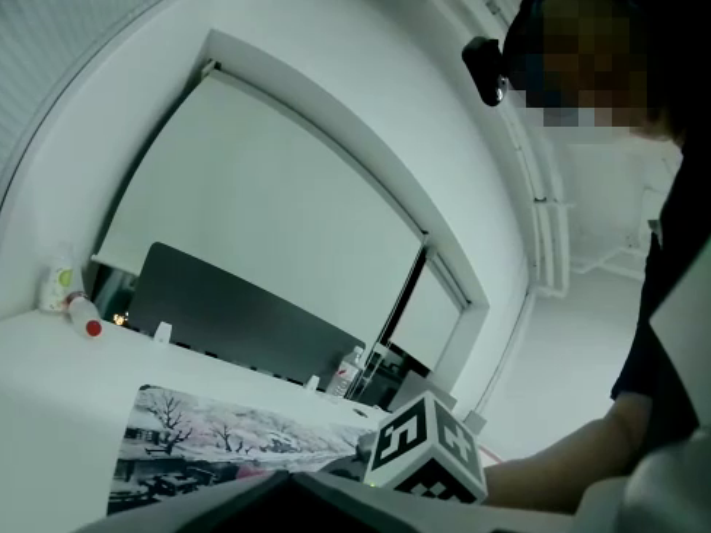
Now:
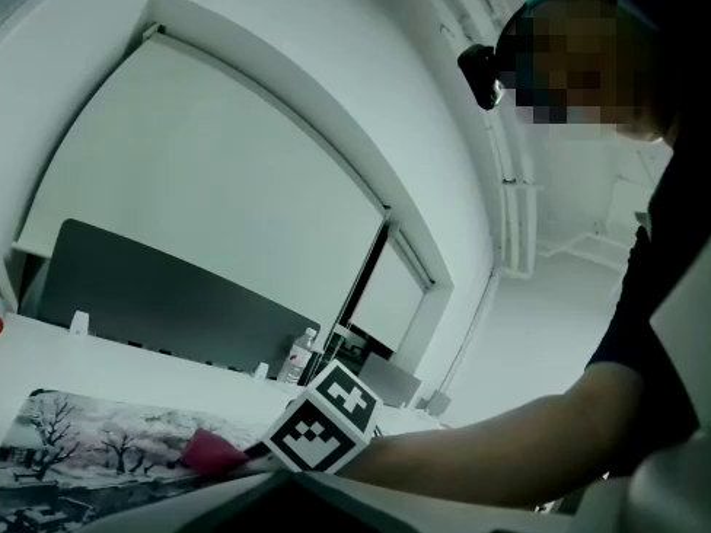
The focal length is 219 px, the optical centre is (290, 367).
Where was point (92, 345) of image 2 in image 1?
[176, 352]
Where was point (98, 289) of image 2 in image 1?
[178, 303]
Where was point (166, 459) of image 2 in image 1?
[259, 445]
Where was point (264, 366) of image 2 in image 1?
[315, 378]
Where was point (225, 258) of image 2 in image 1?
[283, 282]
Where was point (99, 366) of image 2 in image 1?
[187, 370]
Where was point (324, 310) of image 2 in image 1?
[367, 330]
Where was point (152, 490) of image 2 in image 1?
[254, 466]
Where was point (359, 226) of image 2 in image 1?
[398, 251]
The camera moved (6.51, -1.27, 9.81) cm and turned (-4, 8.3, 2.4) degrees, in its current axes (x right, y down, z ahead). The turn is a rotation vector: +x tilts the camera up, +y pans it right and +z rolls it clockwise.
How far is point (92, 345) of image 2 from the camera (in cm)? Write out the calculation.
In image 1: (176, 352)
Lens distortion: too large to triangulate
Depth by eye ≈ 40.7 cm
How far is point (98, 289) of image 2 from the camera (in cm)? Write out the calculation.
In image 1: (178, 303)
Lens distortion: too large to triangulate
Depth by eye ≈ 39.9 cm
